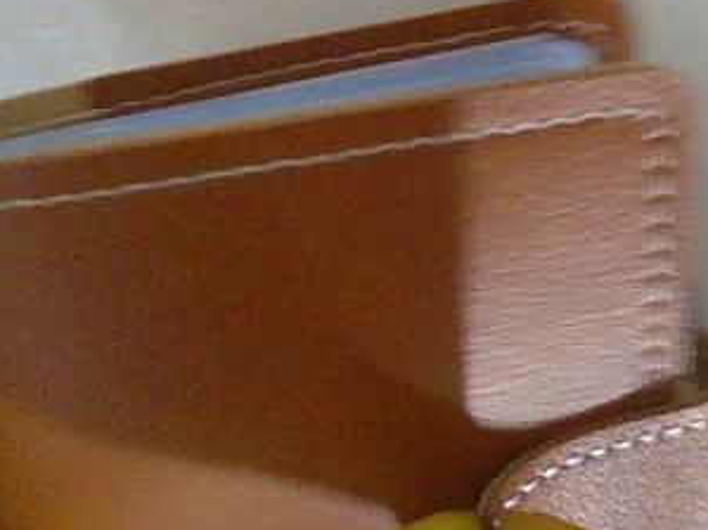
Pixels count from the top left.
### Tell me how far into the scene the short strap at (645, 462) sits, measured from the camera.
92 mm or so.

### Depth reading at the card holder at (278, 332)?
Looks like 86 mm.

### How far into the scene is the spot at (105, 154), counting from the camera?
It's roughly 79 mm from the lens.

